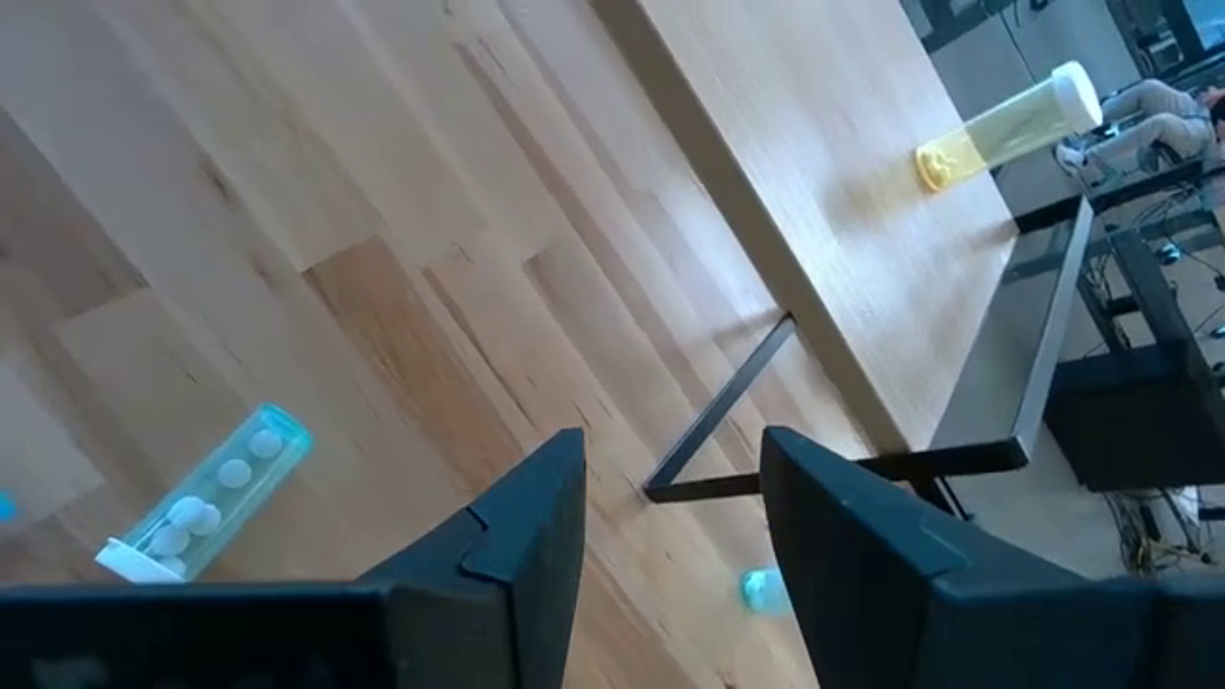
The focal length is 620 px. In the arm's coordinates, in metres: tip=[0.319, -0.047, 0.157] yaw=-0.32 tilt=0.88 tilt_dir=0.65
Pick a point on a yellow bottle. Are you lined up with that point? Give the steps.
Yellow bottle: pixel (1053, 111)
Where the gripper would land if it went straight down: (402, 508)
Gap right in the image ≈ 0.176 m
Gap up in the image ≈ 0.145 m
Image right, in the arm's axes = (cos(yaw), sin(yaw)) = (cos(-0.32), sin(-0.32)) = (0.949, -0.315)
Image up, in the arm's axes = (-sin(yaw), cos(yaw)) = (0.315, 0.949)
Move = gap right × image right + gap up × image up = 0.176 × (0.949, -0.315) + 0.145 × (0.315, 0.949) = (0.213, 0.082) m
Target = tip + move = (0.319, -0.047) + (0.213, 0.082) = (0.532, 0.035) m
Length of the move = √(0.213² + 0.082²) = 0.228 m
Lined up (within 0.02 m)? 0.228 ≥ 0.02, so no
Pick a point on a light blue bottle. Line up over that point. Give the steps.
Light blue bottle: pixel (762, 590)
Where the gripper would land if it went straight down: (402, 508)
Gap right in the image ≈ 0.205 m
Gap up in the image ≈ -0.035 m
Image right, in the arm's axes = (cos(yaw), sin(yaw)) = (cos(-0.32), sin(-0.32)) = (0.949, -0.315)
Image up, in the arm's axes = (-sin(yaw), cos(yaw)) = (0.315, 0.949)
Move = gap right × image right + gap up × image up = 0.205 × (0.949, -0.315) + (-0.035) × (0.315, 0.949) = (0.184, -0.098) m
Target = tip + move = (0.319, -0.047) + (0.184, -0.098) = (0.503, -0.145) m
Length of the move = √(0.184² + (-0.098)²) = 0.208 m
Lined up before moving (within 0.02 m)? 0.208 ≥ 0.02, so no
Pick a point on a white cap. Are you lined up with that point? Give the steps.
White cap: pixel (1069, 77)
Where the gripper would land if it went straight down: (402, 508)
Gap right in the image ≈ 0.171 m
Gap up in the image ≈ 0.151 m
Image right, in the arm's axes = (cos(yaw), sin(yaw)) = (cos(-0.32), sin(-0.32)) = (0.949, -0.315)
Image up, in the arm's axes = (-sin(yaw), cos(yaw)) = (0.315, 0.949)
Move = gap right × image right + gap up × image up = 0.171 × (0.949, -0.315) + 0.151 × (0.315, 0.949) = (0.210, 0.089) m
Target = tip + move = (0.319, -0.047) + (0.210, 0.089) = (0.529, 0.042) m
Length of the move = √(0.210² + 0.089²) = 0.228 m
Lined up (within 0.02 m)? 0.228 ≥ 0.02, so no
